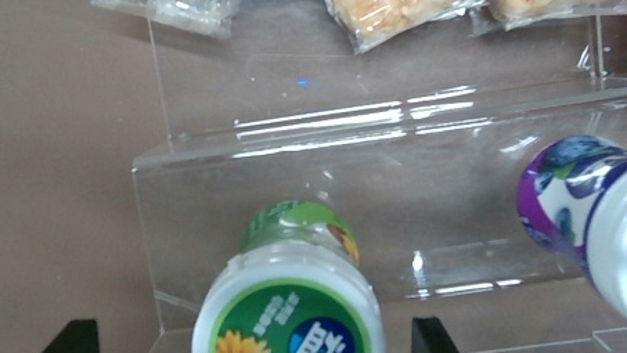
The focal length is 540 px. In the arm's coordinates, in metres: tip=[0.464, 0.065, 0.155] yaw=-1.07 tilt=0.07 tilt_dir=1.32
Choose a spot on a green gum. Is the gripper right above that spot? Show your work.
Green gum: pixel (288, 339)
Going straight down, the gripper lands at: (260, 323)
Gap right in the picture ~ 0.008 m
Gap up in the picture ~ -0.001 m
Picture right, in the arm's axes = (cos(yaw), sin(yaw)) = (cos(-1.07), sin(-1.07)) = (0.480, -0.877)
Picture up, in the arm's axes = (-sin(yaw), cos(yaw)) = (0.877, 0.480)
Move = gap right * picture right + gap up * picture up = 0.008 * (0.480, -0.877) + (-0.001) * (0.877, 0.480) = (0.003, -0.007) m
New position = tip + move = (0.464, 0.065) + (0.003, -0.007) = (0.467, 0.058) m
Distance to move = sqrt(0.003**2 + (-0.007)**2) = 0.008 m
Lined up (within 0.02 m)? 0.008 < 0.02, so yes
